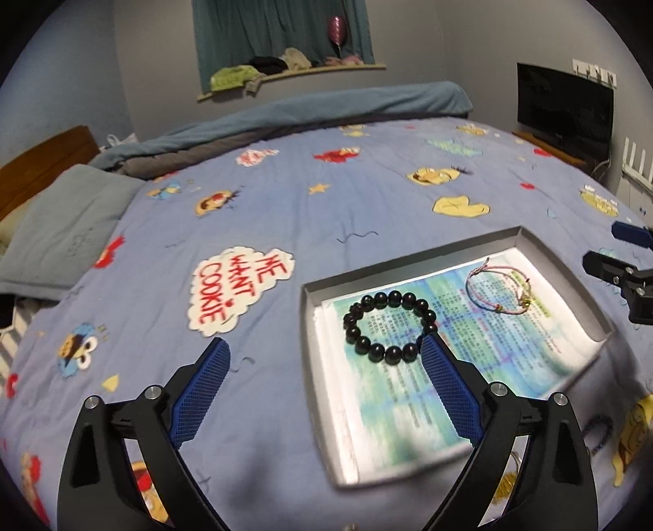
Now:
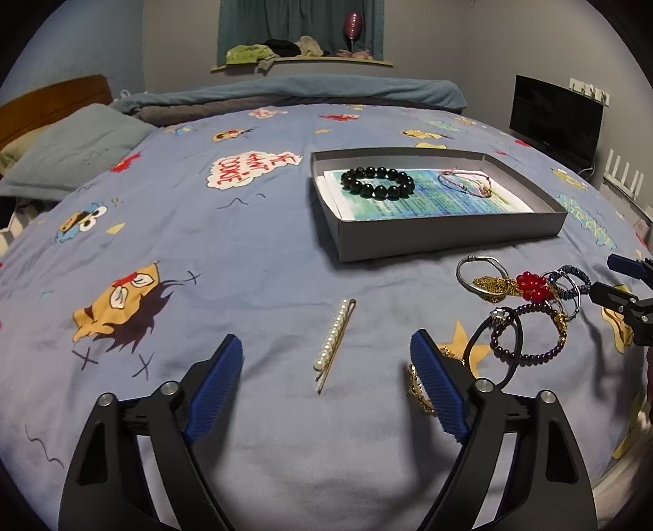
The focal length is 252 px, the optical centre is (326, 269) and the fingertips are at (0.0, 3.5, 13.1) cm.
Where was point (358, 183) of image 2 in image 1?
[365, 340]
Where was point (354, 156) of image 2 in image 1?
[357, 278]
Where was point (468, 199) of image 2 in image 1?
[503, 328]
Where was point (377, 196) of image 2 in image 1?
[389, 358]
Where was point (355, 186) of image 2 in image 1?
[361, 345]
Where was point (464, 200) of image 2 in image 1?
[497, 331]
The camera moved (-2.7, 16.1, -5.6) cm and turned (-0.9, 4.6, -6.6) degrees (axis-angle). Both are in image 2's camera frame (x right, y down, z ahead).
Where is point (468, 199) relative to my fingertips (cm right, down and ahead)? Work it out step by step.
In image 1: (503, 328)
Lens distortion: too large to triangulate
Depth ≈ 27.0 cm
Right of the camera ≈ 17.9 cm
Down from the camera ≈ -8.7 cm
From the fingertips = (right, down, depth) − fingertips = (17.9, -8.7, 27.0) − (0.0, 3.5, 13.1) = (17.9, -12.2, 13.9) cm
Would closing now pinch that exact spot? no
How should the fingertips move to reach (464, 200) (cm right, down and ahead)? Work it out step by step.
In image 1: (497, 331)
Lens distortion: too large to triangulate
Depth ≈ 26.9 cm
Right of the camera ≈ 17.1 cm
Down from the camera ≈ -8.5 cm
From the fingertips = (right, down, depth) − fingertips = (17.1, -8.5, 26.9) − (0.0, 3.5, 13.1) = (17.1, -12.0, 13.8) cm
Would closing now pinch that exact spot? no
